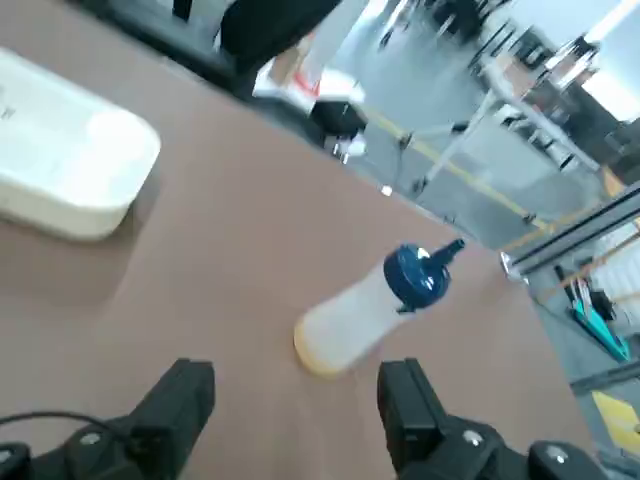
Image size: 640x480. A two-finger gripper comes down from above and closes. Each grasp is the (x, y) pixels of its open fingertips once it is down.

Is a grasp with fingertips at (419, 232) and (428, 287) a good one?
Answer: Yes

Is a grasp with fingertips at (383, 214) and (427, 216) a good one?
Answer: No

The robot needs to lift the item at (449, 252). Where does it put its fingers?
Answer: [[410, 239], [463, 296]]

